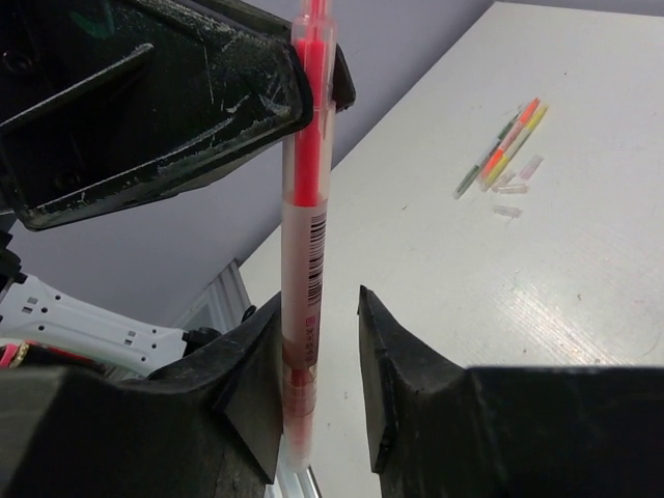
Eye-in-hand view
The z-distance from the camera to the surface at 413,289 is 0.534 metres.
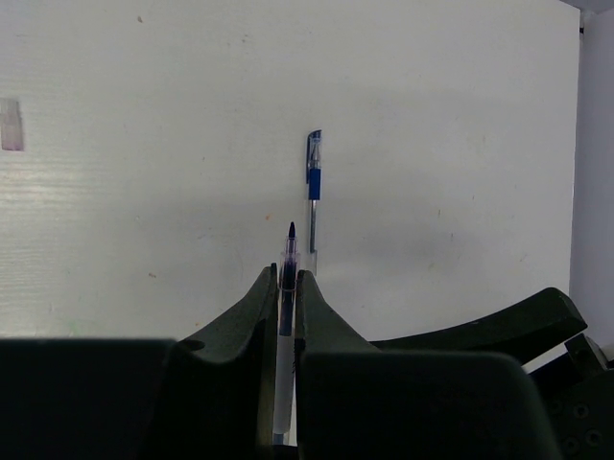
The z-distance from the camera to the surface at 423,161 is 0.424 metres.
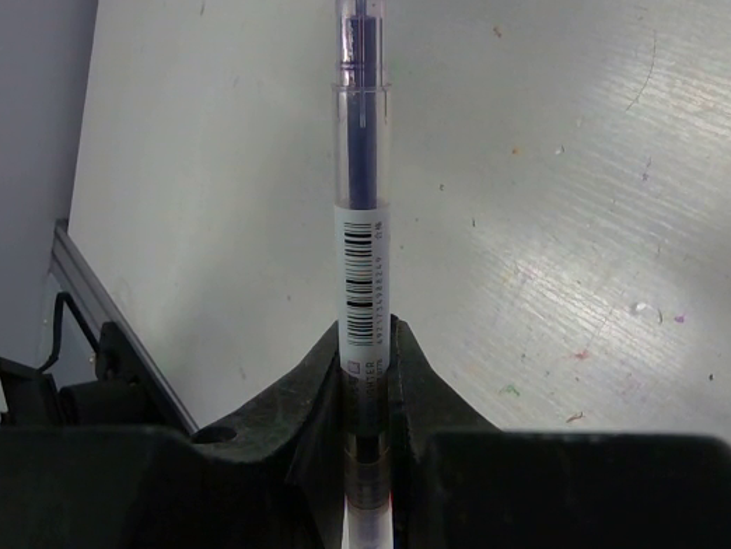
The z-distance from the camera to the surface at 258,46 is 0.377 metres.
